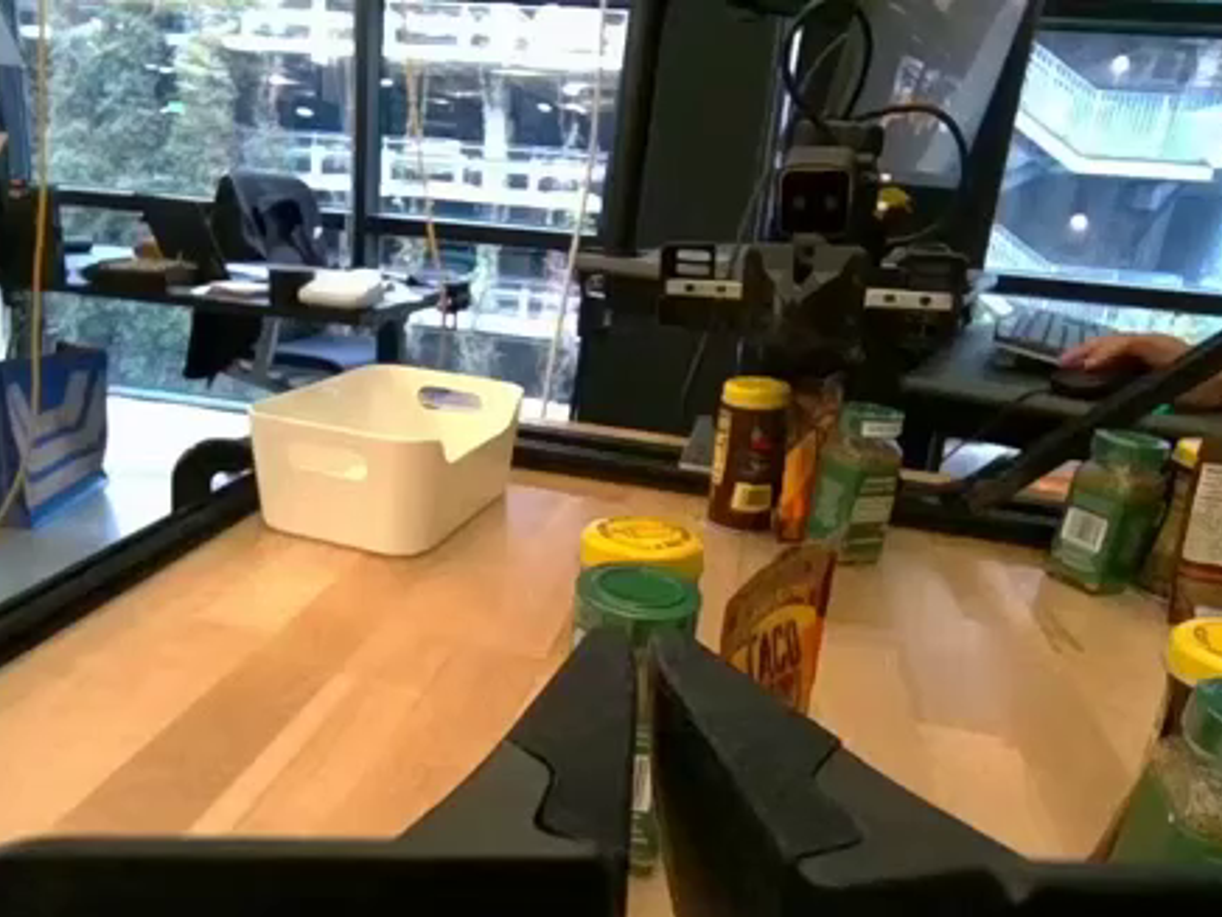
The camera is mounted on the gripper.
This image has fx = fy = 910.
From end to end, how long is the green-lidded spice jar located at (1105, 522), in metres? No need to be exact.

0.11 meters

How far into the scene is the green-lidded spice jar located at (1105, 522), counting from the camera, in metres? No need to be exact.

0.60 meters

